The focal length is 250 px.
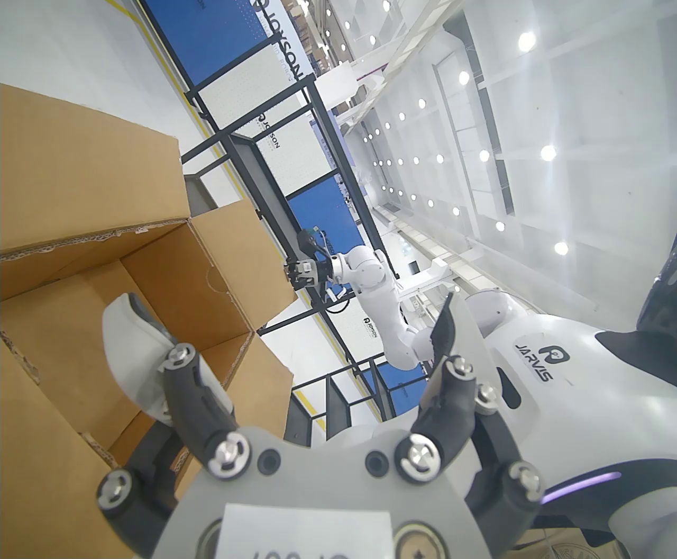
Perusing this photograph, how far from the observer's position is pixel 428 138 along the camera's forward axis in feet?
19.10

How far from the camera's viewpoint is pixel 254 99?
259.0 centimetres

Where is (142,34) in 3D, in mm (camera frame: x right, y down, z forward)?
(-1698, -2330, 2122)

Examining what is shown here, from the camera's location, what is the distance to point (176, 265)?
0.43 metres

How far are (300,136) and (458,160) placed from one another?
4.32 m

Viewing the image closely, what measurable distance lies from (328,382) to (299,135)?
8.254 feet

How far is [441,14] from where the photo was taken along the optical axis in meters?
3.68

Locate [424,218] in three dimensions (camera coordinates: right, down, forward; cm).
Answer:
(282.6, -181.3, 701.1)

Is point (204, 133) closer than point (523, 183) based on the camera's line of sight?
Yes

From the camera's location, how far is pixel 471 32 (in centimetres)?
392.2

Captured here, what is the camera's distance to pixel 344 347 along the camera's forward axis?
3.67 meters

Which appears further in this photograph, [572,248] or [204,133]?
[572,248]

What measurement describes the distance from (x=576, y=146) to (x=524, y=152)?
0.84m

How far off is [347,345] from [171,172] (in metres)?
3.55

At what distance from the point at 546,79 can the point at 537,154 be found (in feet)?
3.74

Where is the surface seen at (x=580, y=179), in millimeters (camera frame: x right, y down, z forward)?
(4053, -1644, 3698)

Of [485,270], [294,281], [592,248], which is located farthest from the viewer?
[485,270]

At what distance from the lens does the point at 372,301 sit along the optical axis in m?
0.68

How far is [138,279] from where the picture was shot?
44.3 cm

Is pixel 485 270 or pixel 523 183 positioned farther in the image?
pixel 485 270

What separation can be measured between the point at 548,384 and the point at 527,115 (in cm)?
559.4

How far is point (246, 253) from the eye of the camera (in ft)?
1.57

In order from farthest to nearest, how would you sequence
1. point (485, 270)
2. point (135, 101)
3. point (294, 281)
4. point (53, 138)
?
point (485, 270) > point (135, 101) > point (294, 281) > point (53, 138)
